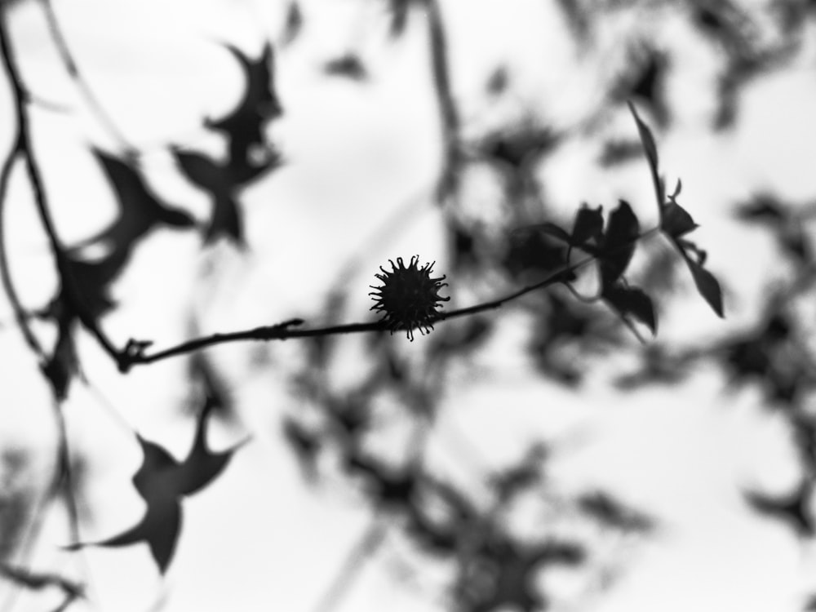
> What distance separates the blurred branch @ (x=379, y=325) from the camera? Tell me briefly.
From the viewpoint of this photo, the blurred branch @ (x=379, y=325) is 18.7 in away.
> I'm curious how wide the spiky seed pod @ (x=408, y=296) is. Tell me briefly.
Measured across, the spiky seed pod @ (x=408, y=296) comes to 1.2 in.
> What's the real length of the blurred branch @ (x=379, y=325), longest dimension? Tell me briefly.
The longest side of the blurred branch @ (x=379, y=325) is approximately 8.5 in.
